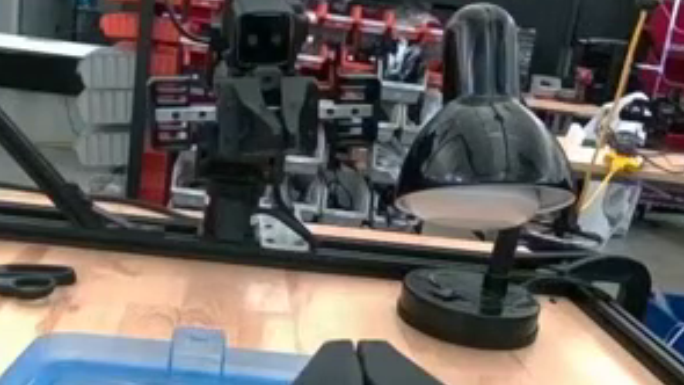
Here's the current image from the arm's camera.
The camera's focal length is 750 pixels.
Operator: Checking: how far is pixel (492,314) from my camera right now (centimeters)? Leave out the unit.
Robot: 65.4
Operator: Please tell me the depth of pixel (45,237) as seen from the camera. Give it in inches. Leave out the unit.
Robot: 28.6
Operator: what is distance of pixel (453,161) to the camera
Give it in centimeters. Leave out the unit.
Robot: 53.3
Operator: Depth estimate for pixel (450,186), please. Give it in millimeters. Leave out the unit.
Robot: 524
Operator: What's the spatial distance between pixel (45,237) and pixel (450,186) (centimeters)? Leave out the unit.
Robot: 42.4
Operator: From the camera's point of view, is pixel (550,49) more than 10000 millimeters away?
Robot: no
